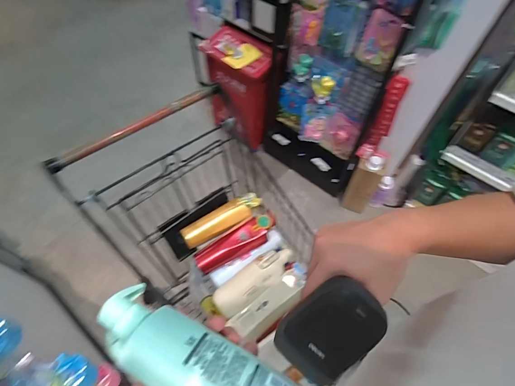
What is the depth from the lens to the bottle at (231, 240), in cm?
84.3
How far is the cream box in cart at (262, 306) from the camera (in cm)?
77.3
